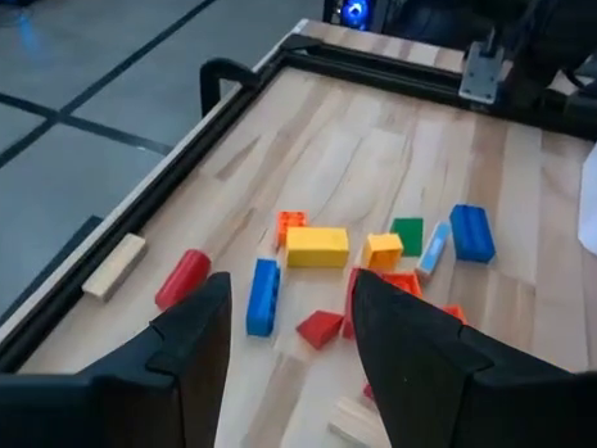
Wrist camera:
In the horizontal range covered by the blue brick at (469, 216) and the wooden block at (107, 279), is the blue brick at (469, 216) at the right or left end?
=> Right
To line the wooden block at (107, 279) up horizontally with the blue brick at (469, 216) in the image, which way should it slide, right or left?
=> Right
